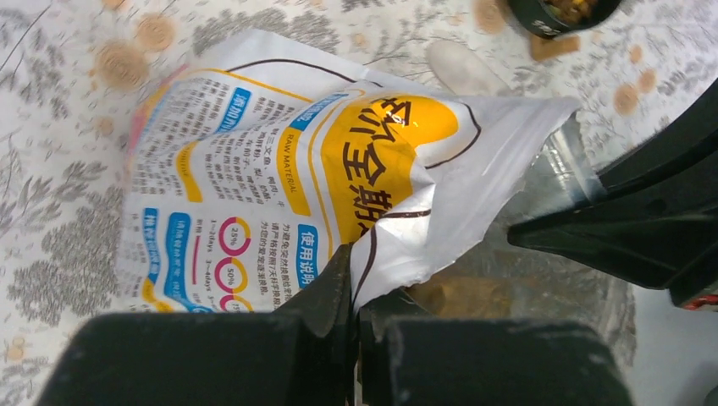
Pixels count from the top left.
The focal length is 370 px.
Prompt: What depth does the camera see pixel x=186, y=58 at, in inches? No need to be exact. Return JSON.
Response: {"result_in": 13}

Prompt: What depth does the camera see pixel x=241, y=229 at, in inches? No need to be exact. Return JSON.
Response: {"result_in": 7}

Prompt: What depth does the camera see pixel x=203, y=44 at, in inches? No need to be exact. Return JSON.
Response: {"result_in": 13}

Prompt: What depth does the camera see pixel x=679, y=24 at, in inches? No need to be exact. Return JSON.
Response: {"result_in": 18}

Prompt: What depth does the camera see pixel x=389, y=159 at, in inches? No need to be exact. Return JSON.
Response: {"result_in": 5}

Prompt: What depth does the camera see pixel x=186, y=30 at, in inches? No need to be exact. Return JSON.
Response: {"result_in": 12}

